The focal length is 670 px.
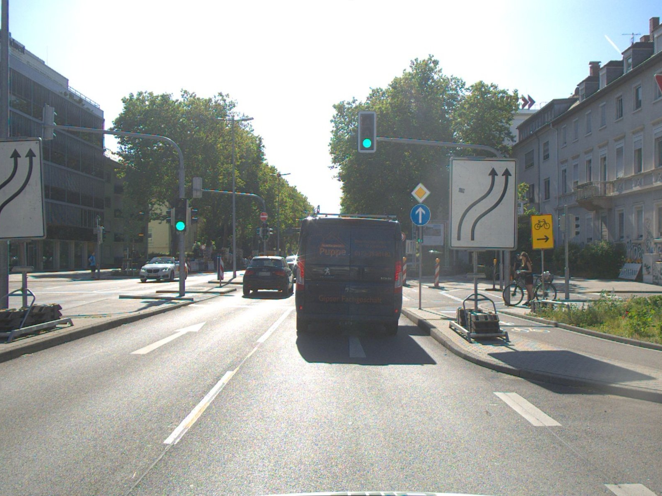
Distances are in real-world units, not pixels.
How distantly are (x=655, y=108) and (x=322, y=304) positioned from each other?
3094 centimetres

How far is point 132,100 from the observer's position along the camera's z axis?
6958cm

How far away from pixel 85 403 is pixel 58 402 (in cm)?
35

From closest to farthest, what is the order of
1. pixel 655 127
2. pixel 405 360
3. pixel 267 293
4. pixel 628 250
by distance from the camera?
1. pixel 405 360
2. pixel 267 293
3. pixel 655 127
4. pixel 628 250

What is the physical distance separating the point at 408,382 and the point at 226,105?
225ft

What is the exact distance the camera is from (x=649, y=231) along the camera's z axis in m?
36.9

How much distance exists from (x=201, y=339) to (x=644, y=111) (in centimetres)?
3377

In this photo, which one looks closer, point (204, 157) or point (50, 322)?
point (50, 322)

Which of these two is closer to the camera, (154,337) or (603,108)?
(154,337)

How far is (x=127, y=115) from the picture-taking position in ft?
224

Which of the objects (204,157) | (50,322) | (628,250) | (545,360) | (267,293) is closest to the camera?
(545,360)

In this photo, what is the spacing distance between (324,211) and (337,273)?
1177 mm

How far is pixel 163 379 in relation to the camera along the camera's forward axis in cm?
797

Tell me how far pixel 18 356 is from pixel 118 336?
2.65 meters

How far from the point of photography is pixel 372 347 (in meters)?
11.0

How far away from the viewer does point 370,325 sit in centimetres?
1284

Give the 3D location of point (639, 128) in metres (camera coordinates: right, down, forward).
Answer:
(17.69, -6.51, 37.79)

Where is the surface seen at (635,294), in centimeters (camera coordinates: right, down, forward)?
(1330, 196, 2890)

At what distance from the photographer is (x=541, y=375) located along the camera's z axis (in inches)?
324

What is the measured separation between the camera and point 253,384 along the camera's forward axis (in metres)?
7.64

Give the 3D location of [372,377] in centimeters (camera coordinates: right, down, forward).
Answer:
(51, 150, 812)

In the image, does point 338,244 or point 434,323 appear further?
point 434,323

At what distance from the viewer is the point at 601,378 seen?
7715 mm
